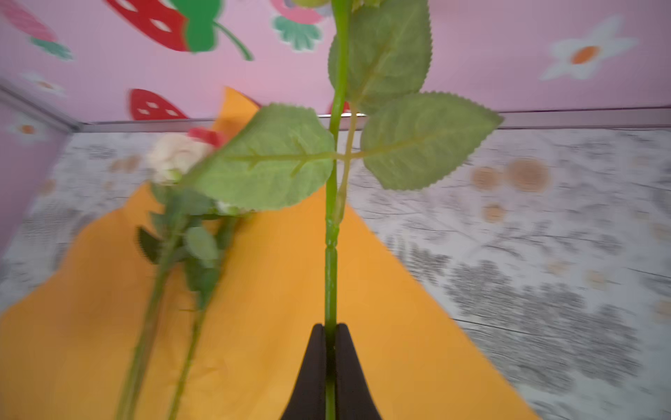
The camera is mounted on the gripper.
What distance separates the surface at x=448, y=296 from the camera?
23.6 centimeters or so.
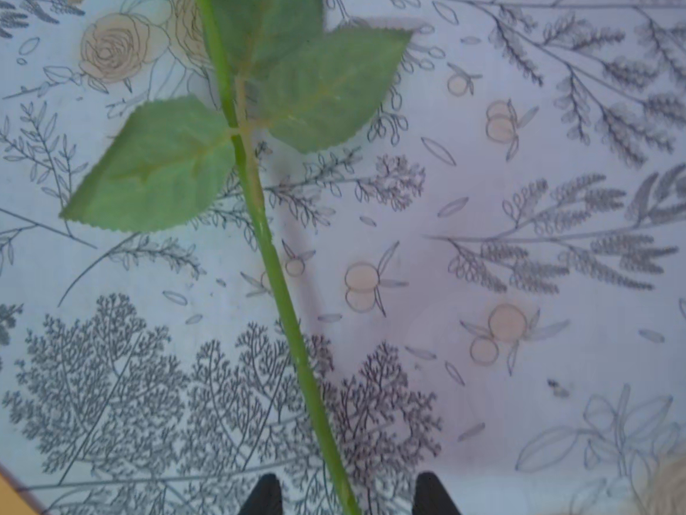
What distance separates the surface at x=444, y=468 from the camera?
11.9 centimeters or so.
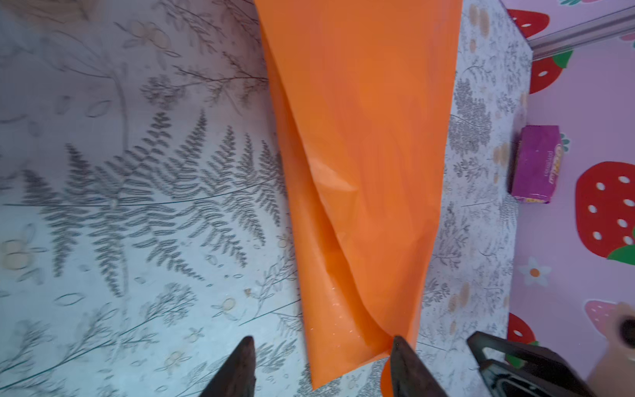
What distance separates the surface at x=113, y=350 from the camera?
14.7 centimeters or so.
